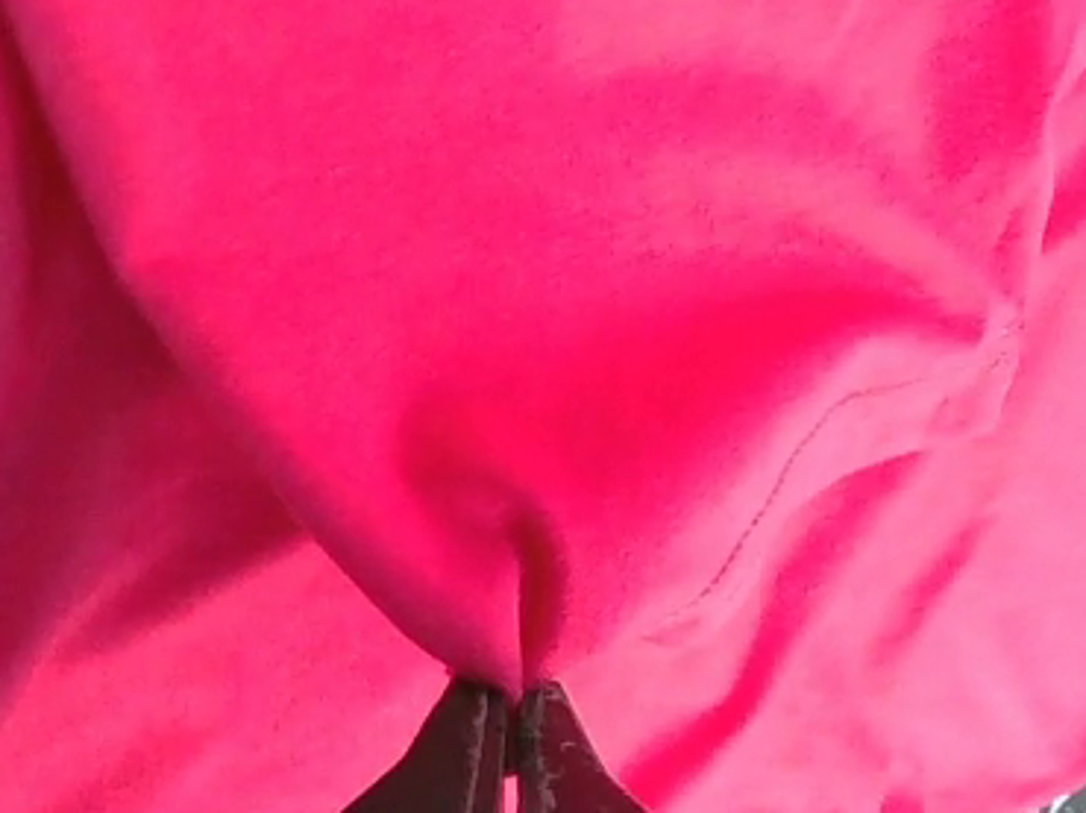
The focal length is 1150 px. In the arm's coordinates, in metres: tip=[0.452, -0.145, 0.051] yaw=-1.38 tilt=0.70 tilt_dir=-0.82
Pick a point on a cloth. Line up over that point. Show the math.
Cloth: at (840, 303)
Where the gripper would land: (386, 582)
Offset right in the image ≈ 0.077 m
Offset up in the image ≈ 0.035 m
Image right, in the arm's axes = (cos(yaw), sin(yaw)) = (cos(-1.38), sin(-1.38)) = (0.190, -0.982)
Image up, in the arm's axes = (-sin(yaw), cos(yaw)) = (0.982, 0.190)
Move = offset right * image right + offset up * image up = 0.077 * (0.190, -0.982) + 0.035 * (0.982, 0.190) = (0.049, -0.069) m
Goal = tip + move = (0.452, -0.145) + (0.049, -0.069) = (0.501, -0.214) m
Length of the move = sqrt(0.049^2 + (-0.069)^2) = 0.085 m
Lined up before the move (within 0.02 m)? 0.085 >= 0.02, so no
